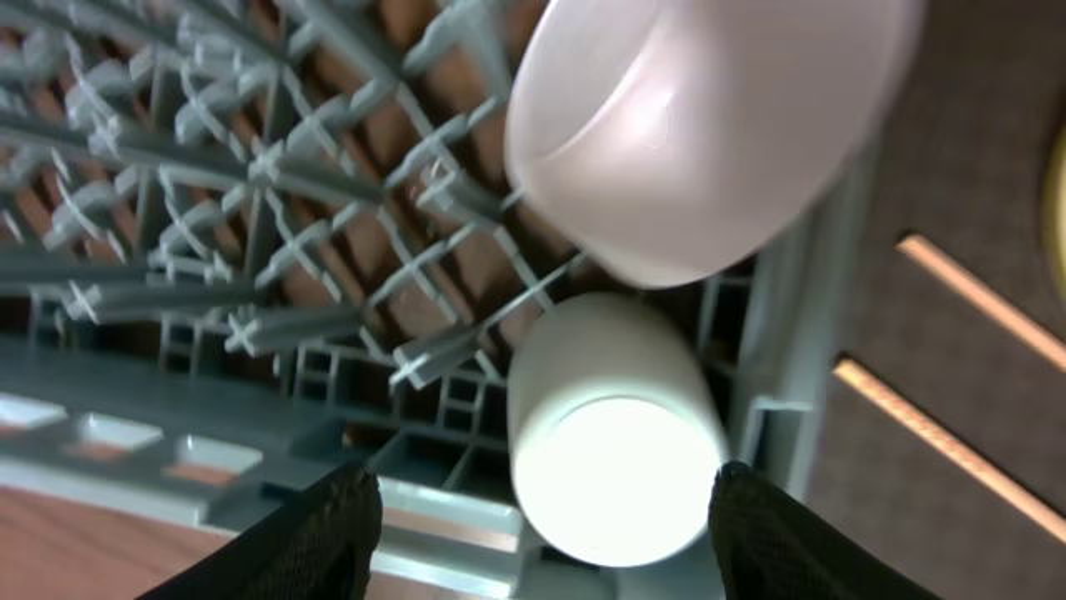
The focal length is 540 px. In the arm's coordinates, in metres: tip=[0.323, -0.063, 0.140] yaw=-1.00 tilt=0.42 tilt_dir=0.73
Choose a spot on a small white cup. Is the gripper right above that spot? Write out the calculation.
Small white cup: pixel (612, 450)
Where the gripper would land: (547, 414)
Gap right in the image ≈ 0.018 m
Gap up in the image ≈ -0.009 m
Image right, in the arm's axes = (cos(yaw), sin(yaw)) = (cos(-1.00), sin(-1.00)) = (0.540, -0.841)
Image up, in the arm's axes = (-sin(yaw), cos(yaw)) = (0.841, 0.540)
Move = gap right × image right + gap up × image up = 0.018 × (0.540, -0.841) + (-0.009) × (0.841, 0.540) = (0.002, -0.020) m
New position = tip + move = (0.323, -0.063) + (0.002, -0.020) = (0.325, -0.083) m
Length of the move = √(0.002² + (-0.020)²) = 0.02010 m
Lined up (within 0.02 m)? 0.02010 ≥ 0.02, so no
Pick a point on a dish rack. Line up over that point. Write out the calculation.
Dish rack: pixel (200, 334)
Where the gripper would land: (547, 414)
Gap right in the image ≈ -0.167 m
Gap up in the image ≈ 0.011 m
Image right, in the arm's axes = (cos(yaw), sin(yaw)) = (cos(-1.00), sin(-1.00)) = (0.540, -0.841)
Image up, in the arm's axes = (-sin(yaw), cos(yaw)) = (0.841, 0.540)
Move = gap right × image right + gap up × image up = -0.167 × (0.540, -0.841) + 0.011 × (0.841, 0.540) = (-0.081, 0.146) m
New position = tip + move = (0.323, -0.063) + (-0.081, 0.146) = (0.242, 0.083) m
Length of the move = √((-0.081)² + 0.146²) = 0.167 m
Lined up before moving (within 0.02 m)? 0.167 ≥ 0.02, so no
